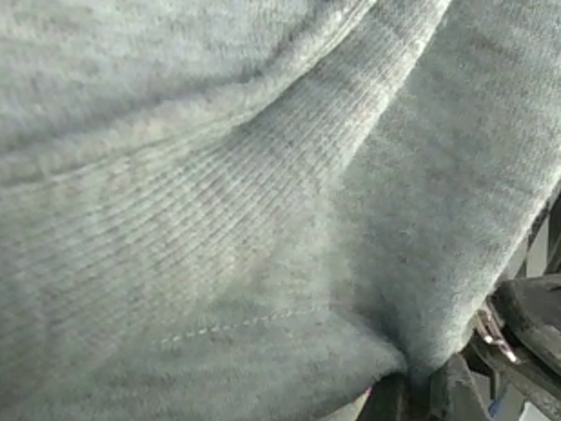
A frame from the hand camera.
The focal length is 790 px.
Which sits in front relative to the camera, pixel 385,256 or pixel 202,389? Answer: Pixel 202,389.
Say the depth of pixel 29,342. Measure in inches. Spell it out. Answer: Four inches.
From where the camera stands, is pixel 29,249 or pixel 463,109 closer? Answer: Pixel 29,249.
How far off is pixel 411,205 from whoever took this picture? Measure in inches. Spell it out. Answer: Five inches.
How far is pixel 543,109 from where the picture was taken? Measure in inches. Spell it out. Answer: Five inches.
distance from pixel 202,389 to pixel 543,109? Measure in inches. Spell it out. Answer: Three inches.
